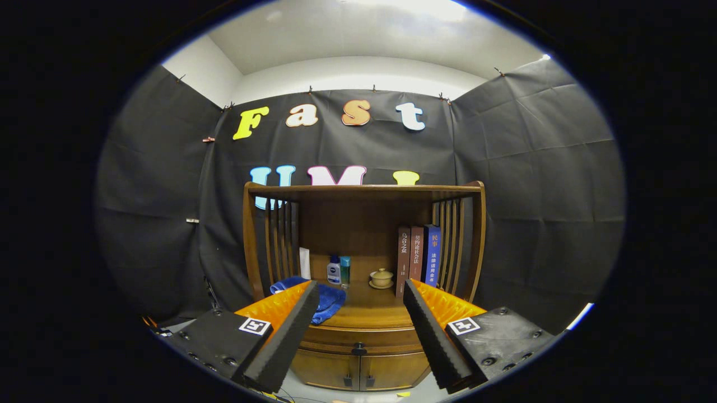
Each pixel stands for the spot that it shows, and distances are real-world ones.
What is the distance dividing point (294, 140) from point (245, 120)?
1.780 ft

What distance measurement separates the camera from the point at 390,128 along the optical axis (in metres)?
1.117

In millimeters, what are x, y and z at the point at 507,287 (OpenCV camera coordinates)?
(761, 477, 646)

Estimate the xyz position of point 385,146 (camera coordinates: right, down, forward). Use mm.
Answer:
(141, -456, 1094)

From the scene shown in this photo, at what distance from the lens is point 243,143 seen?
40.84 inches

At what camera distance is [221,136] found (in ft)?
3.315

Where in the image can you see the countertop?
[367,310]

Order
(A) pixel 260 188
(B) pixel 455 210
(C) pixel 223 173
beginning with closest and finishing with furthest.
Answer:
1. (A) pixel 260 188
2. (B) pixel 455 210
3. (C) pixel 223 173

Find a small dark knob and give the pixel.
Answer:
[359, 350]

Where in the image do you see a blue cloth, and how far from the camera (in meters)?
[325,299], 0.425 meters

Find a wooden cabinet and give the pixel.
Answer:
(364, 224)

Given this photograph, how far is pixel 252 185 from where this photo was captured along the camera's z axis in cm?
37.3

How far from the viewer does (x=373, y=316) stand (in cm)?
40.9

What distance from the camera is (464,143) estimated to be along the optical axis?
1053 mm

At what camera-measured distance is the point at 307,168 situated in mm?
1065

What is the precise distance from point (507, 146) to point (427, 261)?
89.3 centimetres

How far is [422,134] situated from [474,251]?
1.046 m

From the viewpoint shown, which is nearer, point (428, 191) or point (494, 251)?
point (428, 191)

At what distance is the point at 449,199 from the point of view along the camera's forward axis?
1.684ft

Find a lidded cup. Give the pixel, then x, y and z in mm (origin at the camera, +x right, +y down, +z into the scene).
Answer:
[381,278], at (64, 270, 579)

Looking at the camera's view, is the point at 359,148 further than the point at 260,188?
Yes

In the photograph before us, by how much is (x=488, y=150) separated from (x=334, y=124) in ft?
3.341
